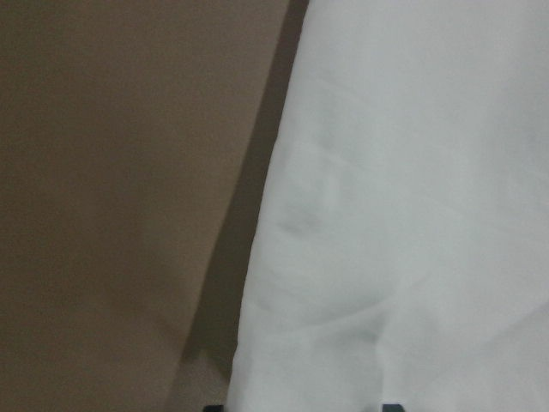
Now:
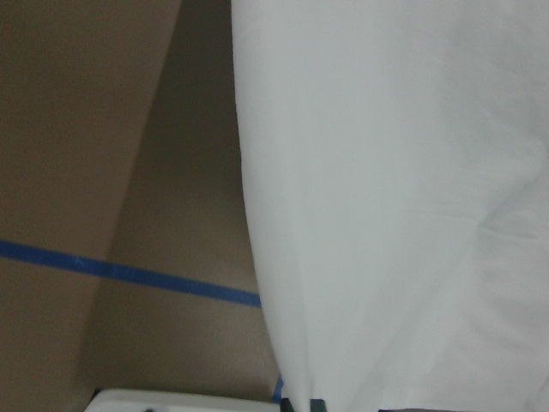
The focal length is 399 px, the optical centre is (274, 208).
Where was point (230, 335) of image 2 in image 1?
out of view
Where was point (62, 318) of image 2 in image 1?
out of view
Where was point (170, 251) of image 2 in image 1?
out of view
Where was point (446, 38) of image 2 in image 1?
out of view
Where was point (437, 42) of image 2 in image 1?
out of view
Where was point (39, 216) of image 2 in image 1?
out of view
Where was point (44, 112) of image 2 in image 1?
out of view
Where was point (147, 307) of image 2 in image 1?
out of view
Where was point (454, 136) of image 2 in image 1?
out of view
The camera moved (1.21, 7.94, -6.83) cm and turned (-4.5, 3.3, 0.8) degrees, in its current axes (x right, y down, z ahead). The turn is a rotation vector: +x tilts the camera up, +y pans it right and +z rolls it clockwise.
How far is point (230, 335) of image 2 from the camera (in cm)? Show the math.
Same point in image 1: out of view, so can't triangulate
Depth ~ 27.1 cm
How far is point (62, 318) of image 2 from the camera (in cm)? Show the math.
Same point in image 1: out of view, so can't triangulate
Depth ~ 23.6 cm
